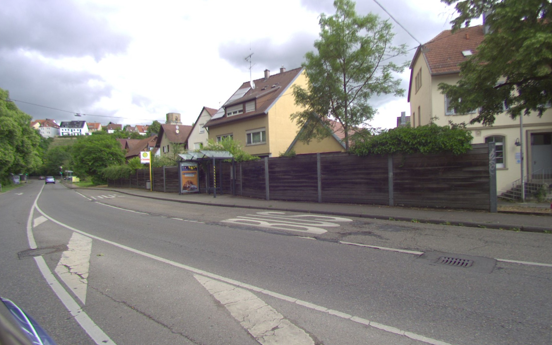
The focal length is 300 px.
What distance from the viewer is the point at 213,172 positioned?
20.7m

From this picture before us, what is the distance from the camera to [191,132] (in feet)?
152

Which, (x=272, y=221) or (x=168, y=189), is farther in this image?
(x=168, y=189)

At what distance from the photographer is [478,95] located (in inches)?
425

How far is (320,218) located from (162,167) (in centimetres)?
1807

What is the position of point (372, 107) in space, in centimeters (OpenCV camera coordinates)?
(398, -261, 1259)

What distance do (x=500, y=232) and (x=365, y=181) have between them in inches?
203

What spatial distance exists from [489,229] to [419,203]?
3.20 meters

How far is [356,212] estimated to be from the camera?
10.0 meters

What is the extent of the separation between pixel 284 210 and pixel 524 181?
58.4 ft

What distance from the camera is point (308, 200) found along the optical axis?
13449mm

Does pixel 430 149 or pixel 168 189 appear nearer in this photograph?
pixel 430 149

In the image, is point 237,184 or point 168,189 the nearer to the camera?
point 237,184

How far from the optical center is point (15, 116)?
43091 mm

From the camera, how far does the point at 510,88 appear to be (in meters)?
12.2

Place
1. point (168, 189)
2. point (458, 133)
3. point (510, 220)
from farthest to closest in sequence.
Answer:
point (168, 189) → point (458, 133) → point (510, 220)

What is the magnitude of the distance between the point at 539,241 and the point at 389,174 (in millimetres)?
5295

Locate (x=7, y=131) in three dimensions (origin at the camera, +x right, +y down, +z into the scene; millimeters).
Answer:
(-37228, -5543, 41353)

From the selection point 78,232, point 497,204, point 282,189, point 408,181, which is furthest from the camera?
point 282,189

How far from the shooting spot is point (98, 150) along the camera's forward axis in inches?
1563

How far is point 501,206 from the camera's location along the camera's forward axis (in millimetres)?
9312

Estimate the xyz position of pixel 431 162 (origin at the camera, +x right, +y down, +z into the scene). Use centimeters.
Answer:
(523, -31, 1032)

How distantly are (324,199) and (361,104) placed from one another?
13.9ft
